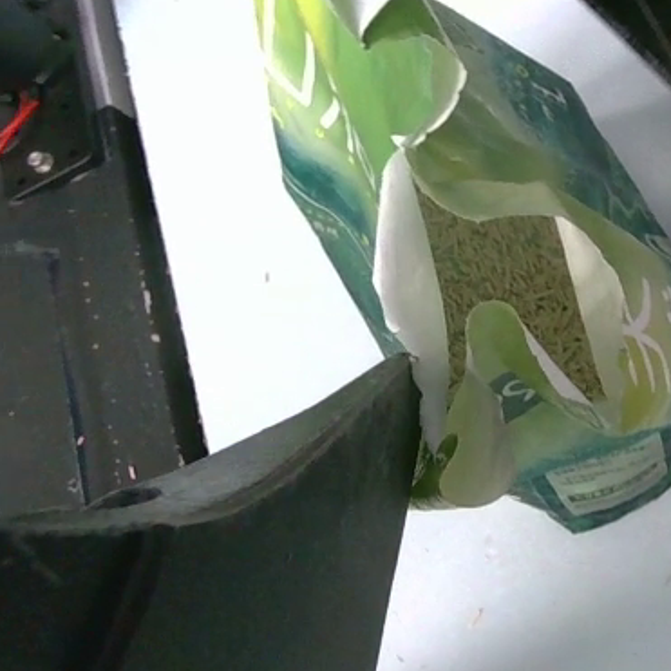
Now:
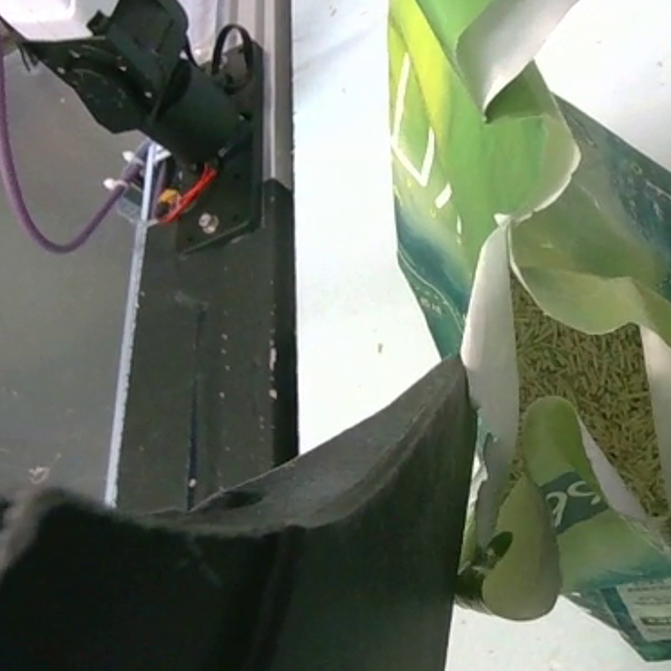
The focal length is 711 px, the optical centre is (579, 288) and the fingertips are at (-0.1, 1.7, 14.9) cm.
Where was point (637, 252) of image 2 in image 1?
[536, 155]
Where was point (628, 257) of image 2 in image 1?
[531, 162]
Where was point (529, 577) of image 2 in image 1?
[481, 471]
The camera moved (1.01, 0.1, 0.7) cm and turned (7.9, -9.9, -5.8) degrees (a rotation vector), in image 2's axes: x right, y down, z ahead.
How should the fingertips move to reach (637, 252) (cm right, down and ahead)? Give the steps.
Match in image 1: (536, 155)
Lens distortion: small
With the camera's turn undone = (536, 155) rotated by (-7.9, 9.9, 5.8) degrees = (668, 257)
Parallax in x = 668 - 637 = 31 px
Pixels from centre = 668 - 579 = 89 px
Depth = (focal length * move right - pixels from centre * move ahead) / parallax = (711 * 1.01 - 89 * 0.7) / 31 = (718.11 - 62.3) / 31 = 655.81 / 31 = 21.2 cm
Right of the camera = (x - centre x) * depth / focal length = (637 - 579) * 21.2 / 711 = 1.7 cm
Down from the camera = (y - centre y) * depth / focal length = (252 - 288) * 21.2 / 711 = -1.1 cm
Offset = (right, down, depth) - fingertips = (1.7, -1.1, 21.2) - (-0.1, 1.7, 14.9) = (1.8, -2.8, 6.3) cm
Between the fingers? no
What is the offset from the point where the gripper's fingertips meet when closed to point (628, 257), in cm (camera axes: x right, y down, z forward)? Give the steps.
Match in image 1: (531, 162)
Lens distortion: small
With the camera's turn undone = (531, 162) rotated by (-7.9, 9.9, 5.8) degrees = (662, 263)
Parallax in x = 662 - 628 = 34 px
Pixels from centre = 662 - 579 = 83 px
Depth = (focal length * move right - pixels from centre * move ahead) / parallax = (711 * 1.01 - 83 * 0.7) / 34 = (718.11 - 58.1) / 34 = 660.01 / 34 = 19.4 cm
Right of the camera = (x - centre x) * depth / focal length = (628 - 579) * 19.4 / 711 = 1.3 cm
Down from the camera = (y - centre y) * depth / focal length = (257 - 288) * 19.4 / 711 = -0.8 cm
Offset = (right, down, depth) - fingertips = (1.3, -0.8, 19.4) - (-0.1, 1.7, 14.9) = (1.4, -2.5, 4.5) cm
Between the fingers? no
